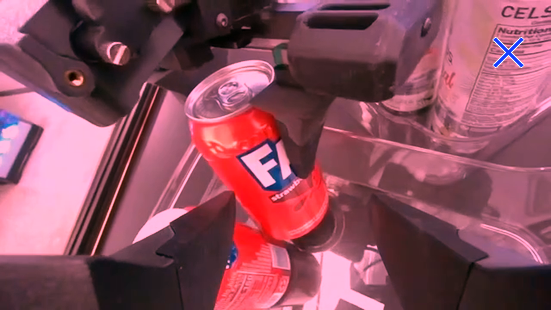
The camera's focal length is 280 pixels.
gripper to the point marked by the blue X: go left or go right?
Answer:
Right
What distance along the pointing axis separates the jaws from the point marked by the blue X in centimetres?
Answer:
4.6 centimeters
